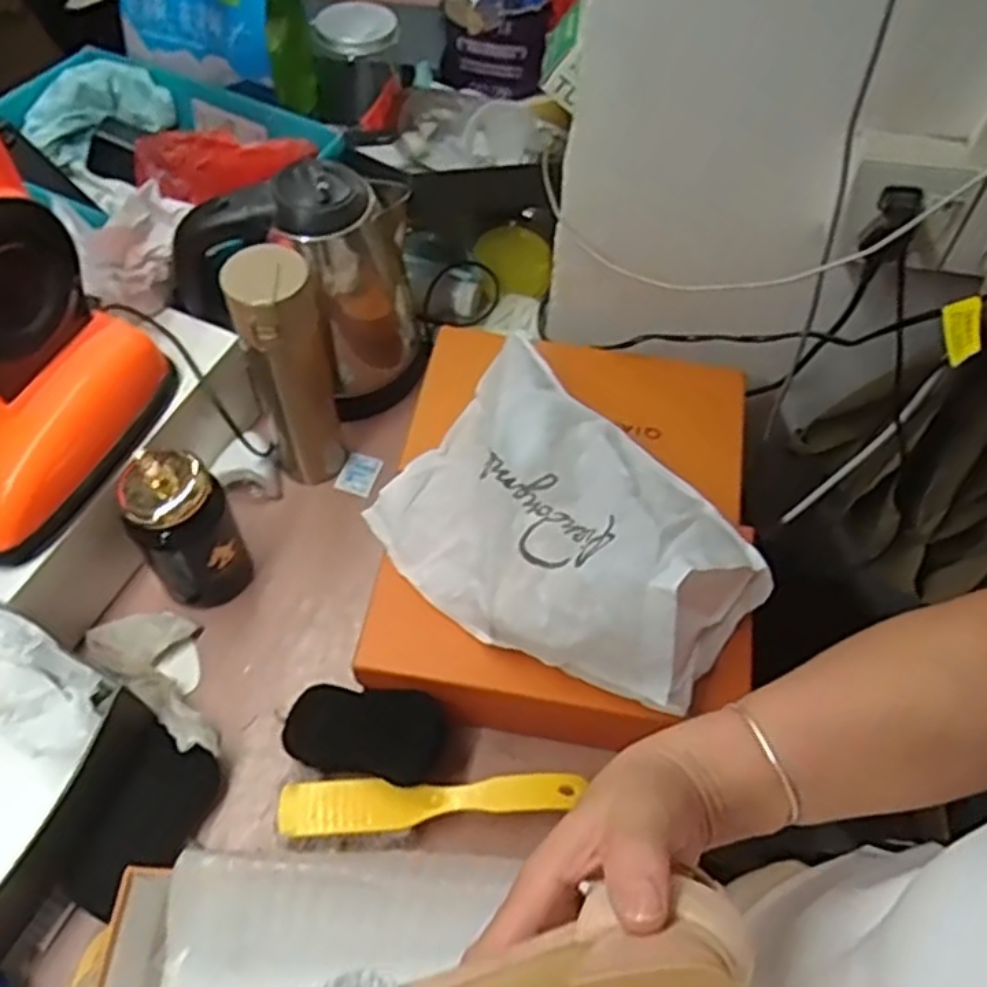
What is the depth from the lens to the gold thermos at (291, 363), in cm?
70.8
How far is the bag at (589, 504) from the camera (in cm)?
59.4
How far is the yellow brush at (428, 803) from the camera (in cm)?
61.5
